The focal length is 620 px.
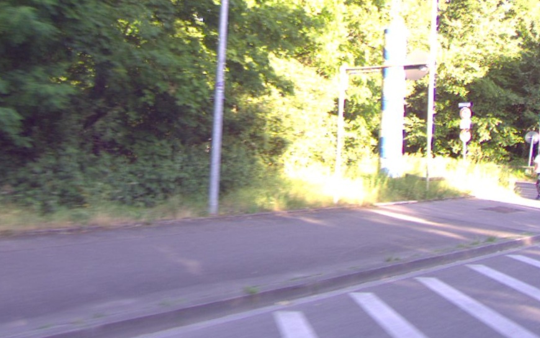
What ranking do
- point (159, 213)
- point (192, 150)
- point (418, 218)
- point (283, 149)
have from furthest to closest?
1. point (283, 149)
2. point (192, 150)
3. point (418, 218)
4. point (159, 213)

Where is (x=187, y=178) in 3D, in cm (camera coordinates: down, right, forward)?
(20, -186, 1371)

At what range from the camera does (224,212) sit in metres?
11.4

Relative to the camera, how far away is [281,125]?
16152mm

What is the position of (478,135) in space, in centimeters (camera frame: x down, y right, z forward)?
(-177, 1085, 3594)

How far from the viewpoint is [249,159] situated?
15.4 meters

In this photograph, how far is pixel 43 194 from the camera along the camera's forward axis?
10187 millimetres

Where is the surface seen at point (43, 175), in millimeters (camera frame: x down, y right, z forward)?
(118, -3965, 10319)

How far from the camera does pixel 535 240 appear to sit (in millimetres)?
11747

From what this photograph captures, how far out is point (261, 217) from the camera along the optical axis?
1139 cm

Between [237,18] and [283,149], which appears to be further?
[283,149]

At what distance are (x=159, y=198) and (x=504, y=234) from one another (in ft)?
20.3

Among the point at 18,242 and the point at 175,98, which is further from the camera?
the point at 175,98

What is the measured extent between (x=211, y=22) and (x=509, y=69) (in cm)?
2558

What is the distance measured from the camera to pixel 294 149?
55.6 ft

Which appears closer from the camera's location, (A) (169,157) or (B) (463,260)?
(B) (463,260)

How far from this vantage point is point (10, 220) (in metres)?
7.97

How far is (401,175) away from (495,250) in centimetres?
649

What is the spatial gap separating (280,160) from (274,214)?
492 cm

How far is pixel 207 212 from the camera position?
36.8 feet

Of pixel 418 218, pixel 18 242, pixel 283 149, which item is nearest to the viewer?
pixel 18 242

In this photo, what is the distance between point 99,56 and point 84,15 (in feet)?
4.18

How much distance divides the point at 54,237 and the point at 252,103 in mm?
10202
